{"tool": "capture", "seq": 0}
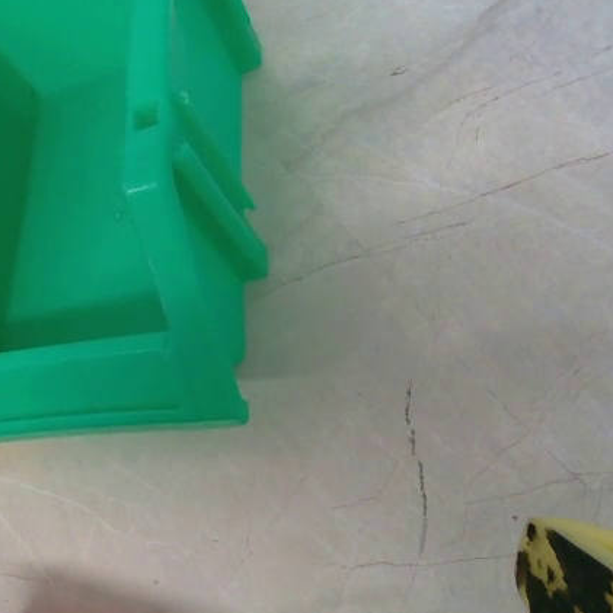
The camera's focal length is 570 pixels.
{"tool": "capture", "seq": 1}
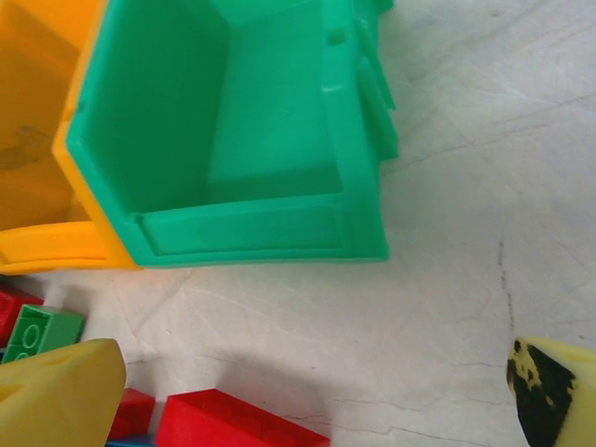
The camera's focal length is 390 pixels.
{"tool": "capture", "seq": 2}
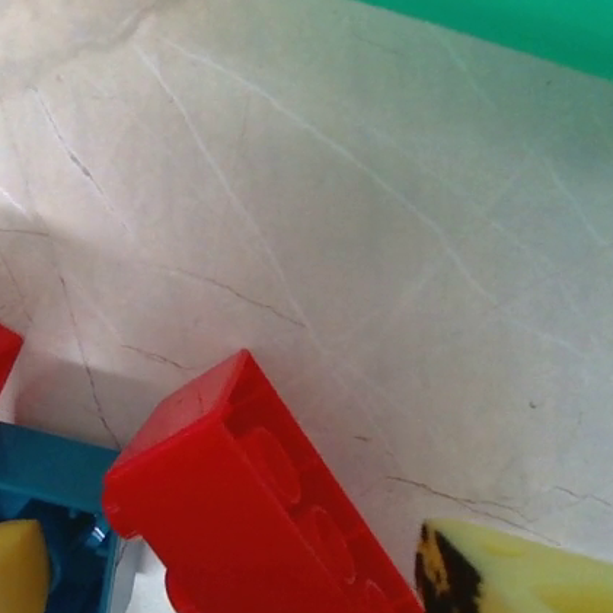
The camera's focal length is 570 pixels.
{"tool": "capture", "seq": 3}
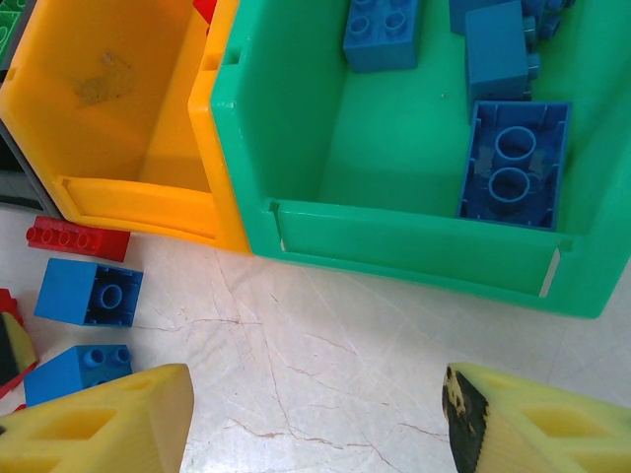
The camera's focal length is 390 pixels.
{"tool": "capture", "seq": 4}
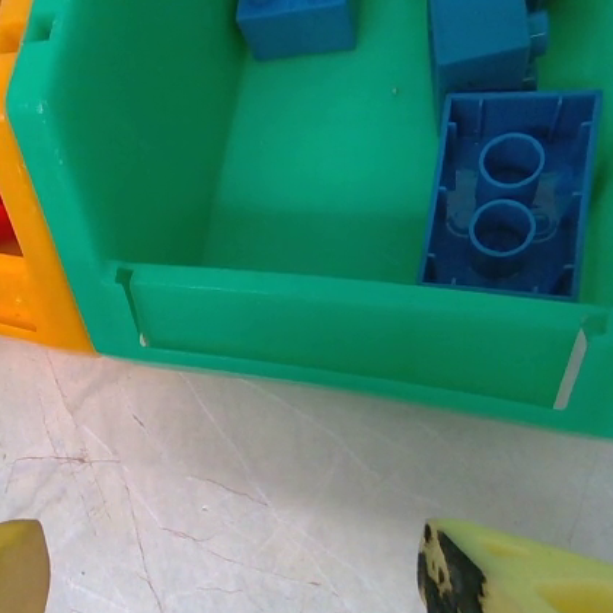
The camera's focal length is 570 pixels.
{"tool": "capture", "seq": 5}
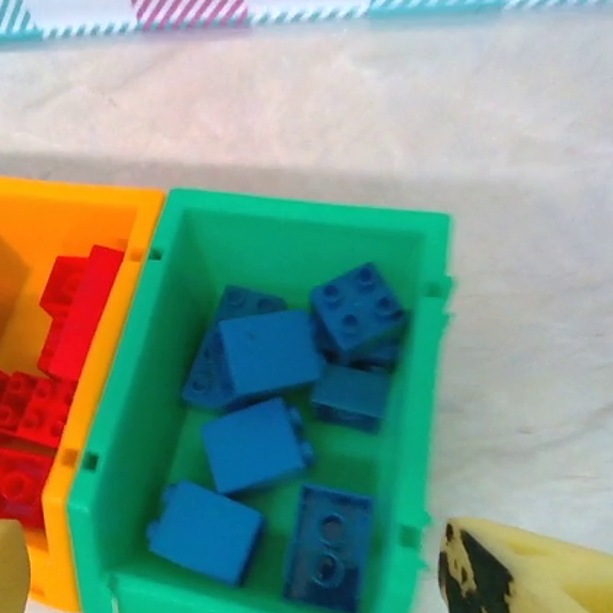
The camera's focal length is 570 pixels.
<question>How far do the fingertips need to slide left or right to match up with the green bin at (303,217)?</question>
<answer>3.1 centimeters right.</answer>
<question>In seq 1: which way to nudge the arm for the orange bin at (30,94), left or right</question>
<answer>Left.</answer>
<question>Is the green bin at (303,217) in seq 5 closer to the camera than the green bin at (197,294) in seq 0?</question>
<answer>No.</answer>
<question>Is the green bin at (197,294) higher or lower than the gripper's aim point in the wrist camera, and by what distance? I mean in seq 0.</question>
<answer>2.3 centimeters up.</answer>
